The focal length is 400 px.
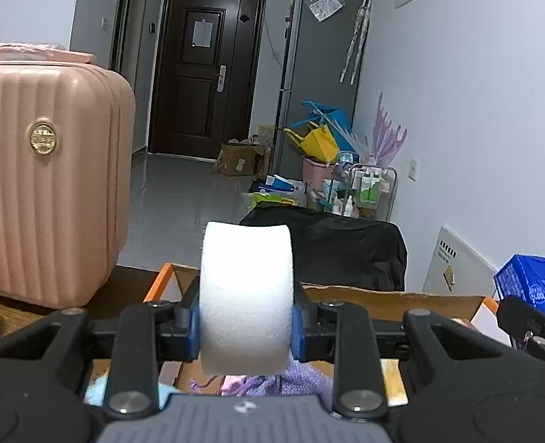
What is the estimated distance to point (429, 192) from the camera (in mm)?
1563

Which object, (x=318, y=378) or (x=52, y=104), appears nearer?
(x=318, y=378)

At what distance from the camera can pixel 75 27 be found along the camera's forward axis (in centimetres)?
214.7

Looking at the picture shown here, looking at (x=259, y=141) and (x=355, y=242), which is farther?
(x=259, y=141)

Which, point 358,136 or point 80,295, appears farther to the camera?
point 358,136

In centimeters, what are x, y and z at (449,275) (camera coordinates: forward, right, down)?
(129.4, 62.3, 19.7)

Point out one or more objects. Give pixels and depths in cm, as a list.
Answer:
- gold round badge (43, 138): 28.0 cm

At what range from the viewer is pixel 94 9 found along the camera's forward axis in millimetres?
2343

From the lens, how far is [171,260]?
7.232 ft

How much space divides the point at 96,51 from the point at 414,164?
237.8cm

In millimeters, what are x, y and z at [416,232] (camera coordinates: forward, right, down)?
(1644, 624, 54)

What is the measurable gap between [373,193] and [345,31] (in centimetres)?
148.6

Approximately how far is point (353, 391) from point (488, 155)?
130.7 cm

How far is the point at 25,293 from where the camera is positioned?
327mm

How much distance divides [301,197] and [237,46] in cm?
246.7

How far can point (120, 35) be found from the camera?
10.386ft

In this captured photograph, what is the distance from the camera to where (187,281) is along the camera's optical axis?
1.176ft

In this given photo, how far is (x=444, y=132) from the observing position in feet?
4.816
